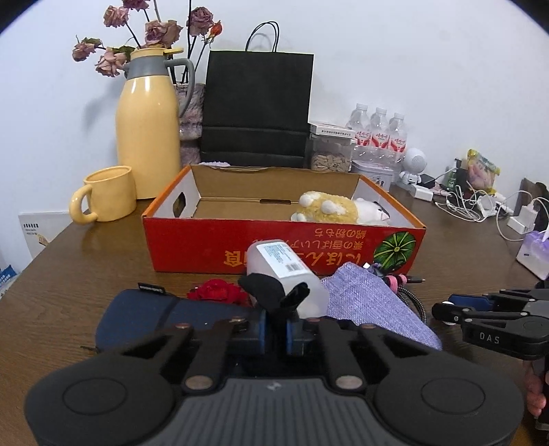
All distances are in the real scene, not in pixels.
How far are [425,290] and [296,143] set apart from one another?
0.444m

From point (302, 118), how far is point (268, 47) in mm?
251

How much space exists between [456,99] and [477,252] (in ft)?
1.918

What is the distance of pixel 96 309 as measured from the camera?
0.214 meters

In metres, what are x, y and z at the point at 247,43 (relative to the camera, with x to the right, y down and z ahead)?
(-0.070, -0.533, 0.505)

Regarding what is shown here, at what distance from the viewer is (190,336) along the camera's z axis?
3.43 inches

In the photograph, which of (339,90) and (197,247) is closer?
(197,247)

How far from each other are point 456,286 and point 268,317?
1.042 feet

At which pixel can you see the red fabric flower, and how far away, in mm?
(218, 291), 212 mm

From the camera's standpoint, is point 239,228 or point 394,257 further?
point 394,257

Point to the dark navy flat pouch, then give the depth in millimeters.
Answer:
[137,316], 167 millimeters

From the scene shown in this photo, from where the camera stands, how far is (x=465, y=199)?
2.206 feet

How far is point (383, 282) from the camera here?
24.9 cm

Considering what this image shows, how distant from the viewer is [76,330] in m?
0.185

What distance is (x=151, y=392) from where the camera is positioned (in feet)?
0.166

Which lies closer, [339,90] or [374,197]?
[374,197]

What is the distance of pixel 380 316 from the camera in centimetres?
21.4

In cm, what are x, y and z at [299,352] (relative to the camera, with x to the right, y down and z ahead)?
(1.0, 4.2, 9.6)

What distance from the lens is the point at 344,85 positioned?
0.594m

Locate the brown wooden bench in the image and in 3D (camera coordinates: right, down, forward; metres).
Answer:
(86, 271), at (-0.242, 0.031, 0.261)

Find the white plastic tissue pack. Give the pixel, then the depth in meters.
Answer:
(285,271), 0.186 meters
